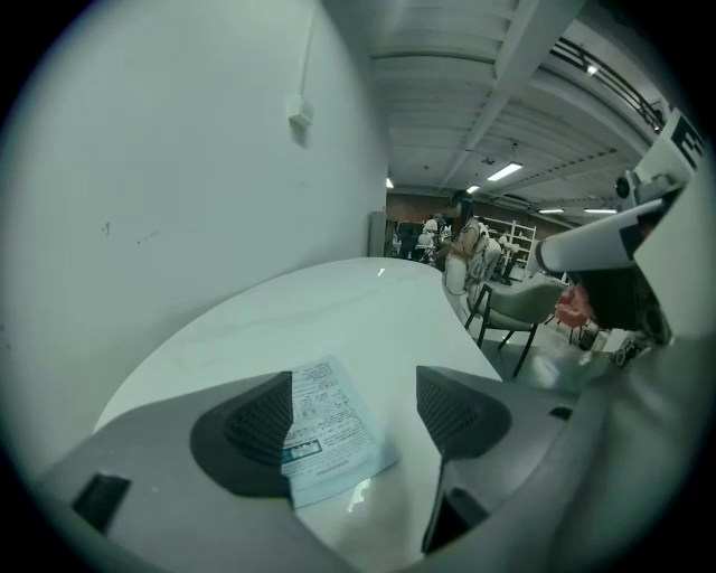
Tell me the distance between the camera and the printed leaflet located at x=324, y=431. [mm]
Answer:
133 mm
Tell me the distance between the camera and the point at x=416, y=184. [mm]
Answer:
4045 mm
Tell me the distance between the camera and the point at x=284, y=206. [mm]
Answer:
505 mm
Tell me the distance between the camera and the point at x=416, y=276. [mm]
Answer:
625 mm
